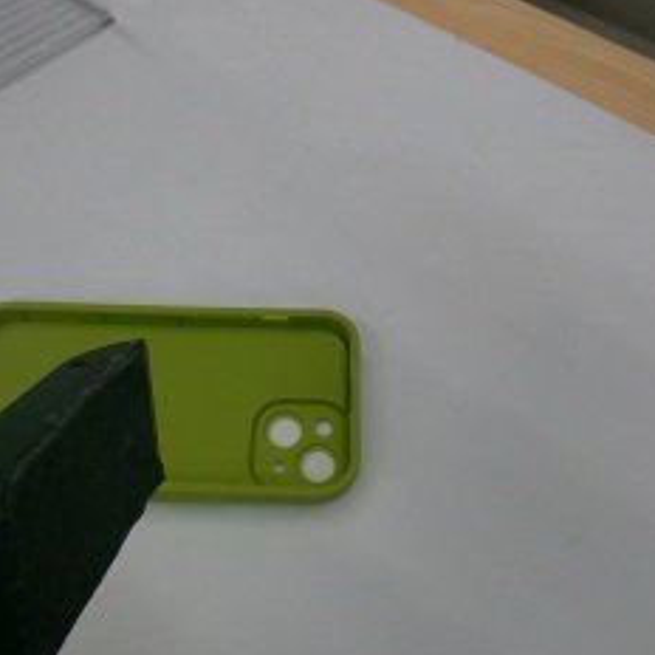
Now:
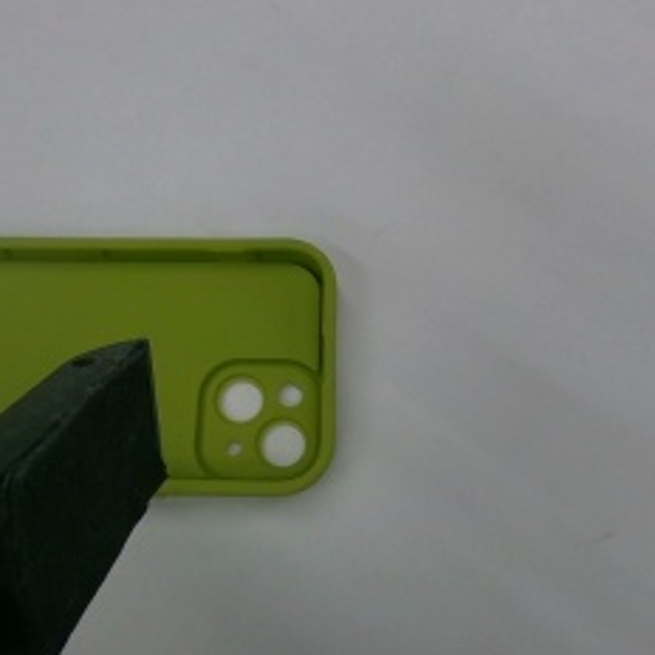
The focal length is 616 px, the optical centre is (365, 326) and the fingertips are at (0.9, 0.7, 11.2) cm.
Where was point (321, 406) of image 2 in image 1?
[349, 436]
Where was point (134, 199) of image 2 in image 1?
[201, 281]
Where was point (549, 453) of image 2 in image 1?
[538, 477]
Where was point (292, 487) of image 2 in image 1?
[324, 496]
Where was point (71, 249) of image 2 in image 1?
[156, 315]
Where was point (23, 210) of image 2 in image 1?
[116, 288]
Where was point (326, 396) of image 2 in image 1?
[353, 428]
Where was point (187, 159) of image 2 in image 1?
[242, 253]
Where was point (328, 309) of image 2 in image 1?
[354, 363]
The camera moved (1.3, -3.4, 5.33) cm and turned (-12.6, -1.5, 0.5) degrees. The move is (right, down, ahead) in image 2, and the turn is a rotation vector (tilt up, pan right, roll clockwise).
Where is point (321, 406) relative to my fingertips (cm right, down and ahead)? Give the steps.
Match in image 1: (349, 436)
Lens distortion: small
Without the rotation = (349, 436) rotated by (12.6, 1.5, -0.5) degrees = (366, 299)
Parallax in y = 299 − 406 = -107 px
Pixels from centre = 299 − 326 = -27 px
Depth = (focal length × move down − pixels from centre × move ahead) ÷ parallax = (616 × (-3.4) − (-27) × 5.33) ÷ (-107) = (-2094.4 − (-143.91)) ÷ (-107) = -1950.49 ÷ (-107) = 18.2 cm
Right of the camera = (x − centre x) × depth ÷ focal length = (321 − 365) × 18.2 ÷ 616 = -1.3 cm
Down from the camera = (y − centre y) × depth ÷ focal length = (406 − 326) × 18.2 ÷ 616 = 2.4 cm
Offset = (right, down, depth) − fingertips = (-1.3, 2.4, 18.2) − (0.9, 0.7, 11.2) = (-2.2, 1.7, 7.0) cm
Between the fingers? no
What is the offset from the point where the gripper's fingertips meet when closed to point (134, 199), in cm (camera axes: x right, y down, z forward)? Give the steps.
Match in image 1: (201, 281)
Lens distortion: small
Without the rotation = (201, 281) rotated by (12.6, 1.5, -0.5) degrees = (211, 143)
Parallax in x = 211 − 134 = 77 px
Pixels from centre = 211 − 365 = -154 px
Depth = (focal length × move right − pixels from centre × move ahead) ÷ parallax = (616 × 1.3 − (-154) × 5.33) ÷ 77 = (800.8 − (-820.82)) ÷ 77 = 1621.62 ÷ 77 = 21.1 cm
Right of the camera = (x − centre x) × depth ÷ focal length = (134 − 365) × 21.1 ÷ 616 = -7.9 cm
Down from the camera = (y − centre y) × depth ÷ focal length = (199 − 326) × 21.1 ÷ 616 = -4.4 cm
Offset = (right, down, depth) − fingertips = (-7.9, -4.4, 21.1) − (0.9, 0.7, 11.2) = (-8.8, -5.1, 9.9) cm
Between the fingers? no
